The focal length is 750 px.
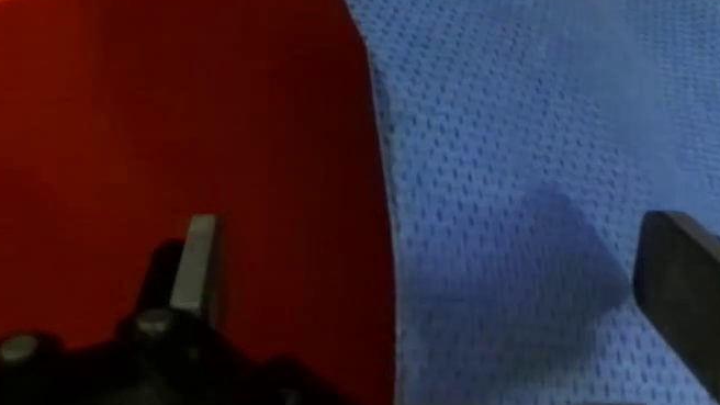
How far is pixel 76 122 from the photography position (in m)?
0.26

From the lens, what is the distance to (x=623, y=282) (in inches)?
6.80

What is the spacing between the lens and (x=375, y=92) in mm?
163

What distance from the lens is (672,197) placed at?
0.651ft

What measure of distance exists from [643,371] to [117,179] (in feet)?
0.53

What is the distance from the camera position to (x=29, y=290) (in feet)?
0.68

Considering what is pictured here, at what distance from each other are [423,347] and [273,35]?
17.0 centimetres

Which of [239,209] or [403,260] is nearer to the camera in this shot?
[403,260]

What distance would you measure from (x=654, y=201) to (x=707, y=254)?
0.173 ft

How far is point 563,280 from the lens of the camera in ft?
0.54

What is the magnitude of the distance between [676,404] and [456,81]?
8.1cm

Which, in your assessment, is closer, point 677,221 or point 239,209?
point 677,221

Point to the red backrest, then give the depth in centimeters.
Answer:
[78, 184], 23.8 centimeters

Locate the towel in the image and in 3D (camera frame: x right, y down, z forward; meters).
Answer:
[494,116], at (0.030, -0.020, 0.175)

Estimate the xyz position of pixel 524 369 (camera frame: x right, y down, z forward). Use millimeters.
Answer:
(32, 32, 156)

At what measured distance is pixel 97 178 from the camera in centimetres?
24.0

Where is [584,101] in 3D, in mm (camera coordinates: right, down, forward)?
(57, -26, 199)

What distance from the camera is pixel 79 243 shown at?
22.1 centimetres

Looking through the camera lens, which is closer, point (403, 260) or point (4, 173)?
point (403, 260)
